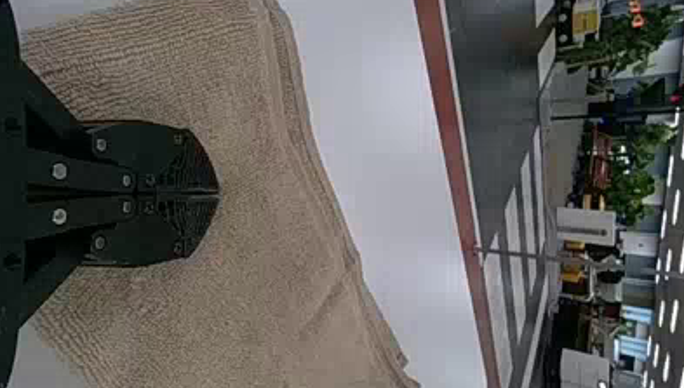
I need to know if the spot at pixel (476,53) is closer than 800 centimeters to the camera.
a: Yes b: No
a: Yes
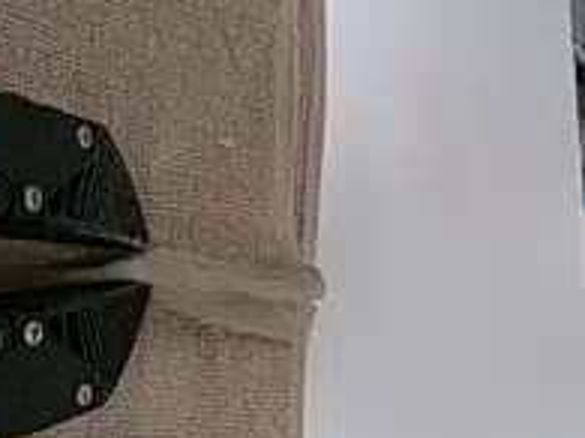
I need to know if the spot at pixel (109,436) is closer than 30 centimeters to the camera.
a: Yes b: No
a: Yes
